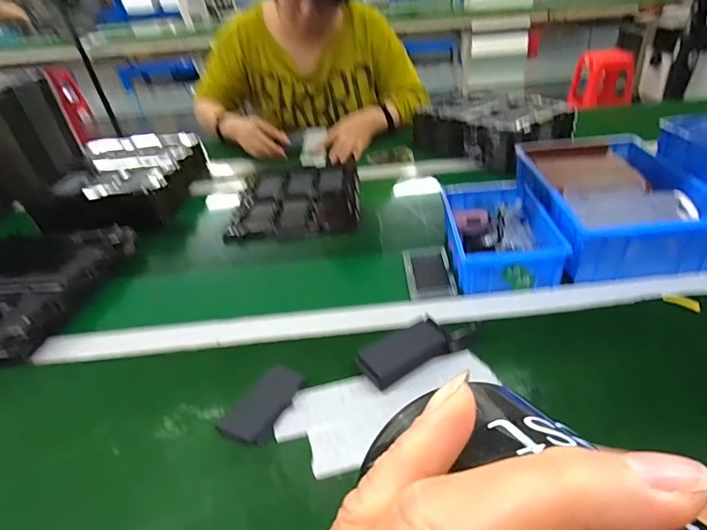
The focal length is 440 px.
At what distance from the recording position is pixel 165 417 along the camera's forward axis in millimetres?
448

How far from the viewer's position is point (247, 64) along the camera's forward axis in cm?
115.5

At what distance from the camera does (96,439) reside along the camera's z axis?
438mm

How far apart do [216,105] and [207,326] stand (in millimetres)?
769

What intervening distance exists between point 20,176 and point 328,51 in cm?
71.0

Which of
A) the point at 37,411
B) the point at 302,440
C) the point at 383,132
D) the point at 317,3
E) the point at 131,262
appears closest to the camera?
the point at 302,440

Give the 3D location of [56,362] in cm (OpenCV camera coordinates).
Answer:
(-33.5, 11.5, 54.4)

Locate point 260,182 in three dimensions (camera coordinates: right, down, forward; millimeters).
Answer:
(-177, -157, 919)

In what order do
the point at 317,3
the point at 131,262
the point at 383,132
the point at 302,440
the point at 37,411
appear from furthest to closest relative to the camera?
the point at 383,132 > the point at 317,3 > the point at 131,262 > the point at 37,411 > the point at 302,440

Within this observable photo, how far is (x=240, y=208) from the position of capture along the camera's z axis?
838 millimetres

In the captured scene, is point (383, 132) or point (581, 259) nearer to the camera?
point (581, 259)

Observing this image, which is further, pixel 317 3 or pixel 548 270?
pixel 317 3

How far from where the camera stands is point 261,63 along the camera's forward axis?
1.15 m

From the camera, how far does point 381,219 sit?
30.47 inches

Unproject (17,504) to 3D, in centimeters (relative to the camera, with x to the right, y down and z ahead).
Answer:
(-27.9, 20.3, 39.4)

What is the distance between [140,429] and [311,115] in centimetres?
92.0

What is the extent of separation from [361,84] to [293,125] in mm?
201

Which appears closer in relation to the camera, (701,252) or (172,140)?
(701,252)

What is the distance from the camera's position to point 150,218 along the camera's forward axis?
0.81 meters

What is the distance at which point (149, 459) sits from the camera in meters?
0.41

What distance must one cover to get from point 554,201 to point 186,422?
0.51 metres

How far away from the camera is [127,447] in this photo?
0.42 m

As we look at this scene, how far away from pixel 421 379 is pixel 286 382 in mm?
139
